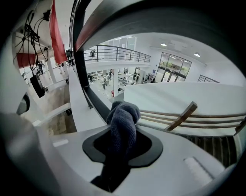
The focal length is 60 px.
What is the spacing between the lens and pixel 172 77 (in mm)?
5346

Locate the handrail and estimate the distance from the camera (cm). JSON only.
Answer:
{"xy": [94, 101], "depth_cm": 18.1}

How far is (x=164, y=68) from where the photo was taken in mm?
5562

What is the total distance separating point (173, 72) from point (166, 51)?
2496mm

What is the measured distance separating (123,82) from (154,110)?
374.7cm

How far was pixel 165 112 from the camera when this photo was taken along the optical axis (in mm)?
1387

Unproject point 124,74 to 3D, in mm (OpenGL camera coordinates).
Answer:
(51, 1932, -4944)

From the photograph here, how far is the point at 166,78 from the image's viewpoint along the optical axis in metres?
5.852

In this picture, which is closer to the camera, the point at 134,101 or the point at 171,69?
the point at 134,101

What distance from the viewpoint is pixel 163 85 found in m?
1.236

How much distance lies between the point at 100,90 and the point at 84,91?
6.060 metres

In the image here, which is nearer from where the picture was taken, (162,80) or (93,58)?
(93,58)

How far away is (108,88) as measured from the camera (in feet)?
19.655

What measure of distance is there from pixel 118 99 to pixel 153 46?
6841mm

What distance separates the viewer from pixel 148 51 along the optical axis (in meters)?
5.259

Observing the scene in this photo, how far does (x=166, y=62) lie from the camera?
5.084m

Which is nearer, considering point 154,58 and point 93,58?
point 93,58

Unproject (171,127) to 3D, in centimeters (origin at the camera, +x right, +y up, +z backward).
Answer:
(135.5, -90.5, -125.5)
